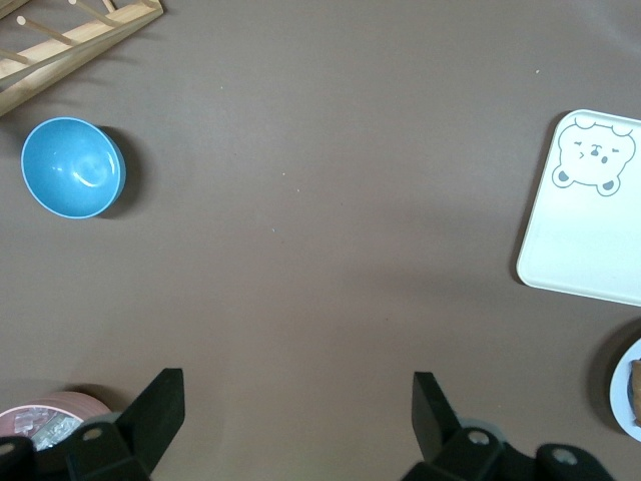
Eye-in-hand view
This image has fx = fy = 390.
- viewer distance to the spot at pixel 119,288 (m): 0.61
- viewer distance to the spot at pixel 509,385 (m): 0.64
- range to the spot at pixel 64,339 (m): 0.62
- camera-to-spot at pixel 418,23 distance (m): 0.54
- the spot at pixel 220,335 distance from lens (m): 0.62
